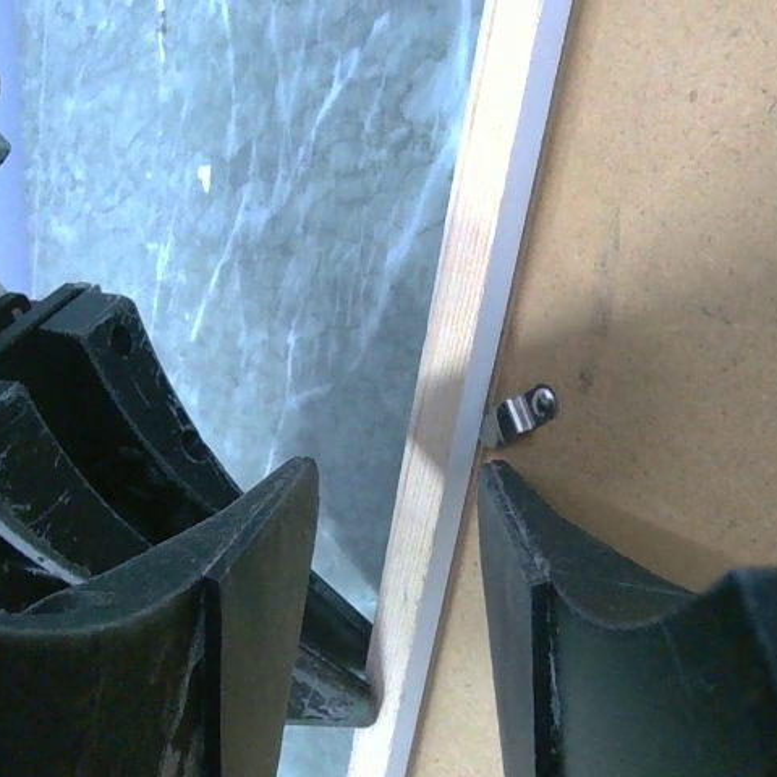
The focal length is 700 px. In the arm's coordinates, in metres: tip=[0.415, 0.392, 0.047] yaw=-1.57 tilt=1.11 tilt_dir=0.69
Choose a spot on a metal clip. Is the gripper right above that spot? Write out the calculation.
Metal clip: pixel (525, 411)
Going straight down, the gripper lands at: (438, 466)
Gap right in the image ≈ 0.020 m
Gap up in the image ≈ 0.014 m
Image right, in the arm's axes = (cos(yaw), sin(yaw)) = (cos(-1.57), sin(-1.57)) = (0.001, -1.000)
Image up, in the arm's axes = (-sin(yaw), cos(yaw)) = (1.000, 0.001)
Move = gap right × image right + gap up × image up = 0.020 × (0.001, -1.000) + 0.014 × (1.000, 0.001) = (0.014, -0.020) m
Goal = tip + move = (0.415, 0.392) + (0.014, -0.020) = (0.429, 0.372) m
Distance to move = √(0.014² + (-0.020)²) = 0.024 m
Lined up (within 0.02 m)? 0.024 ≥ 0.02, so no
